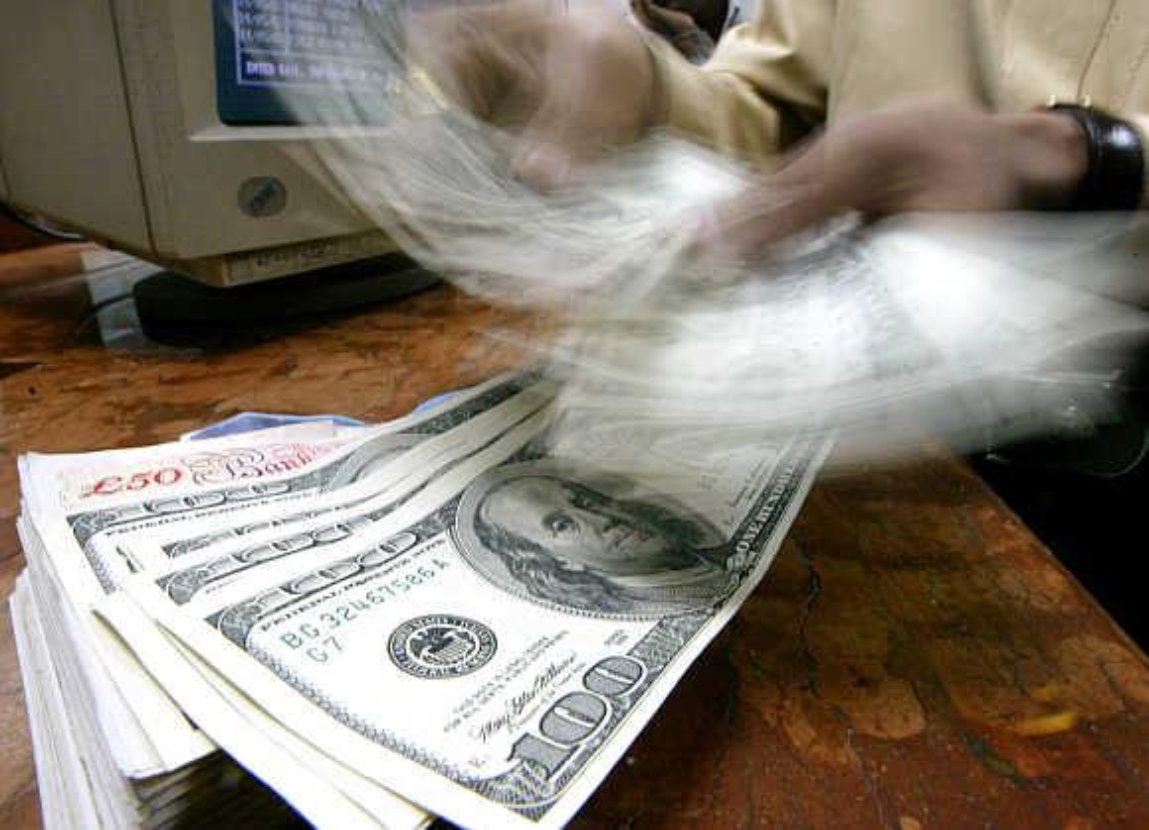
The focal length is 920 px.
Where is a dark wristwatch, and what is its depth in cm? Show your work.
Pixel: (1108, 159)
Edges: (1088, 103), (1124, 208)
Size in pixels = sqrt((1124 - 1088)**2 + (208 - 103)**2) = 111 px
Actual size ~ 5.0 cm
Distance = focal length * actual size / size in pixels = 920 * 5.0 / 111 = 41.4 cm
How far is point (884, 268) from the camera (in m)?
0.386
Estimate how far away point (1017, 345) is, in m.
0.375
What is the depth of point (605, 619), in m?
0.403
